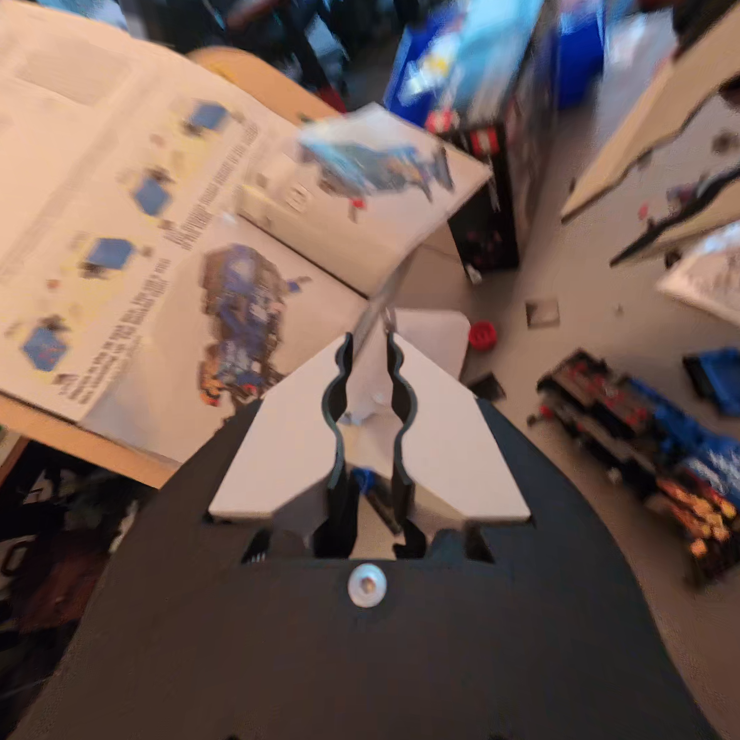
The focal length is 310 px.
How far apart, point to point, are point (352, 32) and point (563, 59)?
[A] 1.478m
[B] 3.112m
[B] 3.112m
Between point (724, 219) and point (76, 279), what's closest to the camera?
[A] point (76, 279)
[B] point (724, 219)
[B] point (724, 219)
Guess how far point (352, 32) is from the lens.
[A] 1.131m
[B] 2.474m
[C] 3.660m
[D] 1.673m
[B] 2.474m
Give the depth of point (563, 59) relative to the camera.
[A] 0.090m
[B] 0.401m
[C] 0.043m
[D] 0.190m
[B] 0.401m
